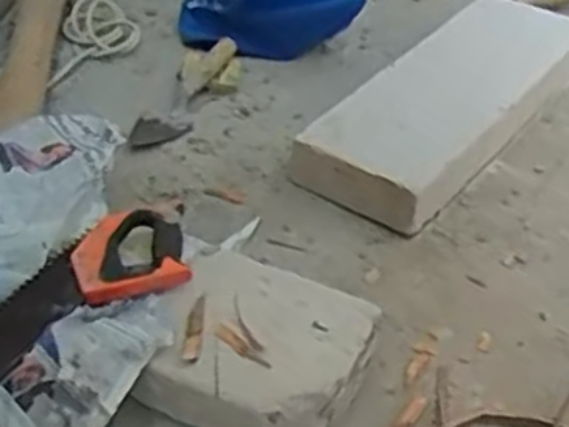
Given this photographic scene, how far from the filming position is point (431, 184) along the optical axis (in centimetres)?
126.1

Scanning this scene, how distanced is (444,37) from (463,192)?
326 mm

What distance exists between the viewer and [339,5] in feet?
5.17

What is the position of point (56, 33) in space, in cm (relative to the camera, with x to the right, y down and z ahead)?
(-39.3, -31.1, 157.5)

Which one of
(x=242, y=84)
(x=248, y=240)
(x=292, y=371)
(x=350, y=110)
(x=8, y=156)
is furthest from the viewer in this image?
(x=242, y=84)

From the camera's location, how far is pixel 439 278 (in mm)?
1202

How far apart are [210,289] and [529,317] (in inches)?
16.06

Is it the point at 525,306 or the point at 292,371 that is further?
the point at 525,306

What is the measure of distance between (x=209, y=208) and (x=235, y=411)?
0.41 m

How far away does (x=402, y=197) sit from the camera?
1237 mm

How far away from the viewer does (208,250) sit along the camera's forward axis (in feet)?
3.62

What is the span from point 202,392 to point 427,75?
72.1 centimetres

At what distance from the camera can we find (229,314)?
1000 mm

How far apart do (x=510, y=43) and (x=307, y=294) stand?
2.267 ft

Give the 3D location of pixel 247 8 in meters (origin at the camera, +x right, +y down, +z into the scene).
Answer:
(-0.063, -0.346, 1.556)

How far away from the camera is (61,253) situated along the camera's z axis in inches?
40.51

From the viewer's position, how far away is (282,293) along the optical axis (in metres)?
1.04

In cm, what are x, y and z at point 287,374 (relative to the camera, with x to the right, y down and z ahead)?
(0.3, 16.6, 94.4)

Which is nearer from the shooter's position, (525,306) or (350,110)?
(525,306)

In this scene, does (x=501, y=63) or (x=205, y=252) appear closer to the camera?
(x=205, y=252)

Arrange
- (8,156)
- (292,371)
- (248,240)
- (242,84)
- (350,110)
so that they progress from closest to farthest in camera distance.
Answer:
(292,371) < (8,156) < (248,240) < (350,110) < (242,84)

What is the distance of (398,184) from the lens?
48.79 inches

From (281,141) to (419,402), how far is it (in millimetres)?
524
